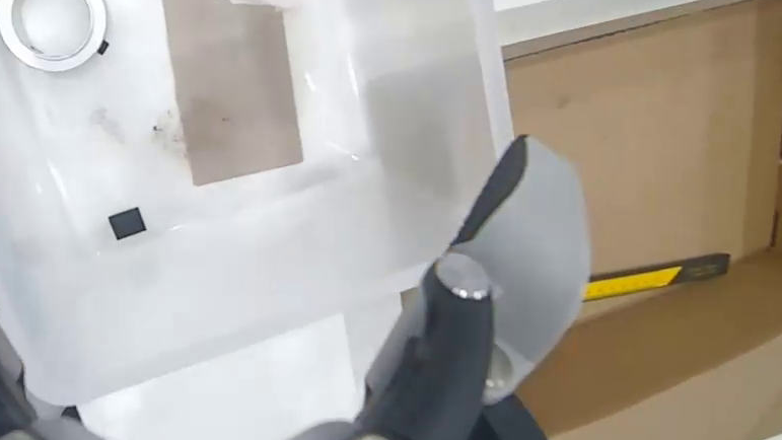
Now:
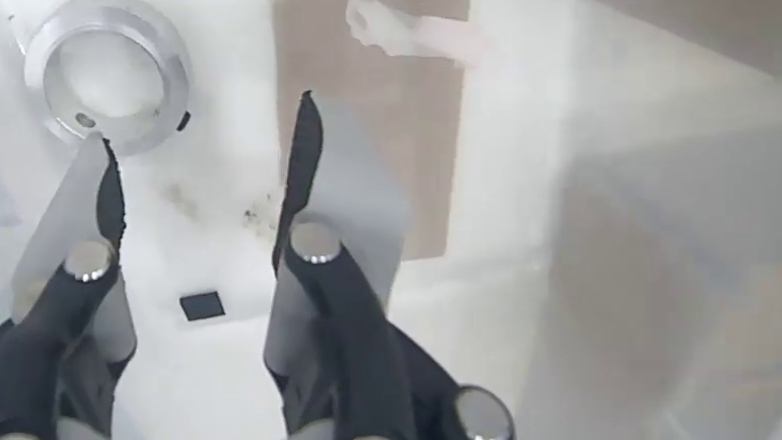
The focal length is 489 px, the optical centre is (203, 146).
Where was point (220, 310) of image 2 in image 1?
[142, 226]
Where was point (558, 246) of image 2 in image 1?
[376, 140]
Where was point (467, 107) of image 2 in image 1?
[290, 40]
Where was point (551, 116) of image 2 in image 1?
[346, 44]
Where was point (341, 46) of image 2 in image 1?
out of view
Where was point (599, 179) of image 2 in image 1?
[377, 70]
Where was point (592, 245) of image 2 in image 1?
[388, 120]
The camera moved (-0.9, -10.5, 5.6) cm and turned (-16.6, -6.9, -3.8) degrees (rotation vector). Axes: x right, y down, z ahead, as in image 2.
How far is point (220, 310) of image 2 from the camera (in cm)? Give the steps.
Same point in image 1: (142, 226)
Lens distortion: small
Without the rotation = (142, 226) rotated by (16.6, 6.9, 3.8) degrees = (201, 81)
Shift in y = 81 − 310 = -229 px
Pixels from centre = 81 − 146 = -65 px
Depth = (focal length × move down − pixels from centre × move ahead) ÷ shift = (489 × (-10.5) − (-65) × 5.6) ÷ (-229) = (-5134.5 − (-364)) ÷ (-229) = -4770.5 ÷ (-229) = 20.8 cm
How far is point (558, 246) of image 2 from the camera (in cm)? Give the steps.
Same point in image 1: (376, 140)
Lens distortion: too large to triangulate
Depth ≈ 17.7 cm
